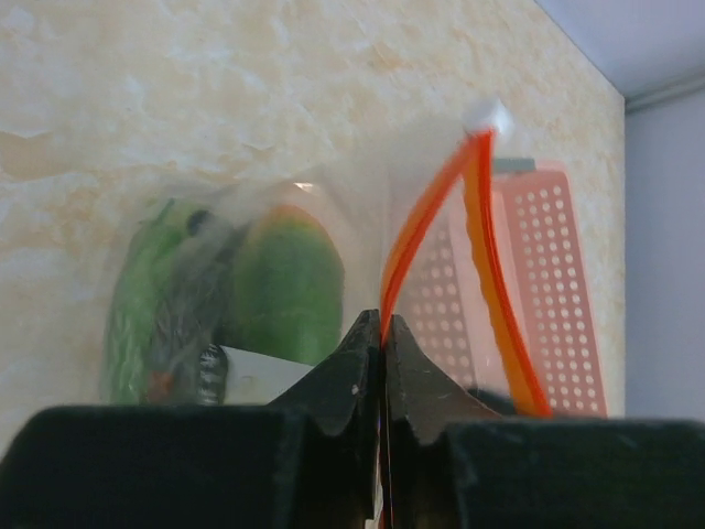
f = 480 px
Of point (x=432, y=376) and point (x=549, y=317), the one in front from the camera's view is point (x=432, y=376).
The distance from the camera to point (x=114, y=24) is 318 millimeters.
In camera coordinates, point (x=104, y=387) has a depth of 291 millimeters.
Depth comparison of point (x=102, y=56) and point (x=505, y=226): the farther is point (x=505, y=226).
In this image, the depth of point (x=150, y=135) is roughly 324 millimeters.
